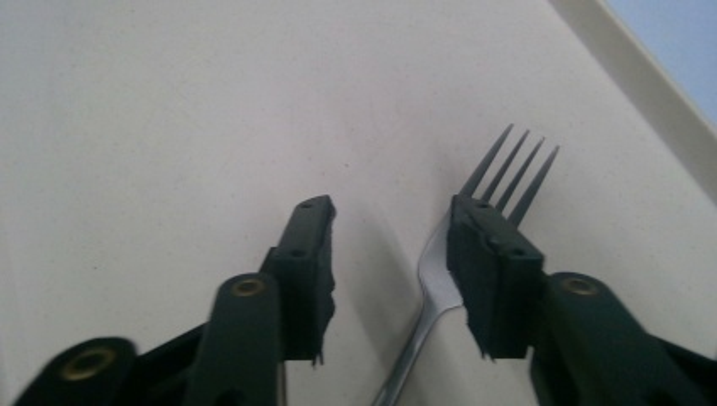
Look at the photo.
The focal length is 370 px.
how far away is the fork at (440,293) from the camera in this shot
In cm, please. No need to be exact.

Roughly 13 cm.

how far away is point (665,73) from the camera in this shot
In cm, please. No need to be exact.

Roughly 14 cm.

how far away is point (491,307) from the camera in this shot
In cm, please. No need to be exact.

Roughly 8 cm.

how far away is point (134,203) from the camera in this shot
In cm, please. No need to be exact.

Roughly 14 cm.

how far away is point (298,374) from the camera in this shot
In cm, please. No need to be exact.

Roughly 12 cm.

